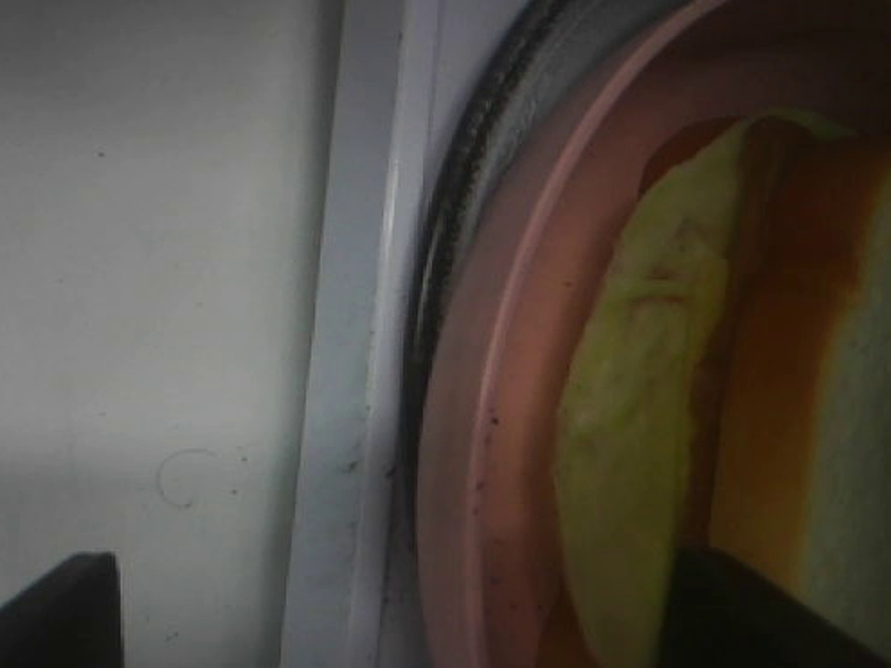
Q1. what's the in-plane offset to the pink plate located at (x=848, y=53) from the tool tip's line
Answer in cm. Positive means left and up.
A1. -9.7, +6.9

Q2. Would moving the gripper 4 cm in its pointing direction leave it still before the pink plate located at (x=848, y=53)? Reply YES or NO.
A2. YES

